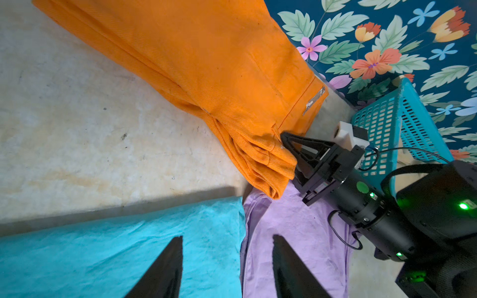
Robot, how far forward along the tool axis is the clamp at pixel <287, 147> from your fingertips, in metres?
0.160 m.
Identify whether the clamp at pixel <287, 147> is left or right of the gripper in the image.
Right.
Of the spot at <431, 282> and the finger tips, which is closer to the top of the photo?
The finger tips.
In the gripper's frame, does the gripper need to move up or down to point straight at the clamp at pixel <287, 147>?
Down.
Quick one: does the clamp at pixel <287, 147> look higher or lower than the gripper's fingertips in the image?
Higher.
